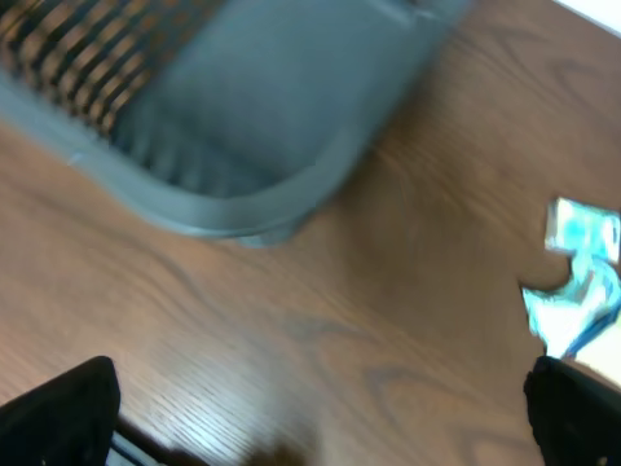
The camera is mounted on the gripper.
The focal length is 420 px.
Query: please estimate depth for the teal wipes packet at (581, 225)
Result: 46.5 centimeters
Query: Please, the length of the teal wipes packet at (581, 225)?
Result: 8.0 centimeters
